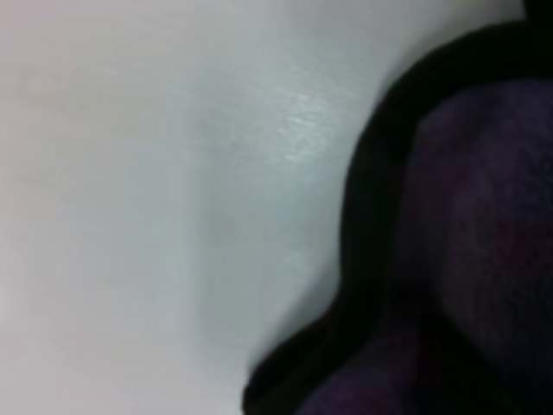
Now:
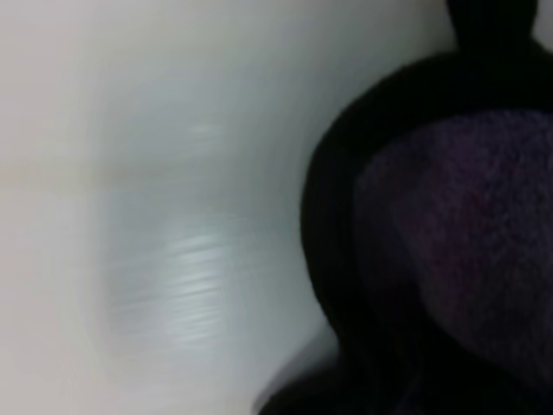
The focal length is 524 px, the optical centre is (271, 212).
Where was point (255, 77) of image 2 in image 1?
out of view
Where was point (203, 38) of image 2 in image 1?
out of view
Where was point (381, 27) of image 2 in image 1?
out of view
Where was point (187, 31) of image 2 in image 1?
out of view
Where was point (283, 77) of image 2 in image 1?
out of view
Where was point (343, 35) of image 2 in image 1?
out of view
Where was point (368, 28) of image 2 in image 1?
out of view
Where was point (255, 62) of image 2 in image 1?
out of view
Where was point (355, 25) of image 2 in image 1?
out of view
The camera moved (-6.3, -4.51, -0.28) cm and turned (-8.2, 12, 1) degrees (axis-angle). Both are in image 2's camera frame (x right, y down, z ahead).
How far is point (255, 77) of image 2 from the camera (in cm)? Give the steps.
Match in image 1: out of view, so can't triangulate
Depth ≈ 10.0 cm
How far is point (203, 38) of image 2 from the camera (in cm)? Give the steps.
Match in image 1: out of view, so can't triangulate
Depth ≈ 9.8 cm
